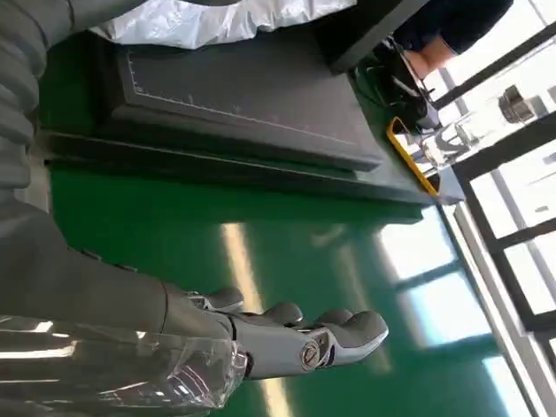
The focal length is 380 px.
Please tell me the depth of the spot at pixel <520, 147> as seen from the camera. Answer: 3.105m
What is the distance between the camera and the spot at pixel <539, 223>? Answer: 3.118m
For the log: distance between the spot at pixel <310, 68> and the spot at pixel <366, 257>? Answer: 0.289m
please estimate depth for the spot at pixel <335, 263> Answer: 0.522m
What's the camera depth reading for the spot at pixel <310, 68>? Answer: 0.520m
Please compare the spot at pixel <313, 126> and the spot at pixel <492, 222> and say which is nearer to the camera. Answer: the spot at pixel <313, 126>
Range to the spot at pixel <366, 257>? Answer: 0.587m
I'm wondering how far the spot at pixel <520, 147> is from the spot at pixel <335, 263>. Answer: 3.275m
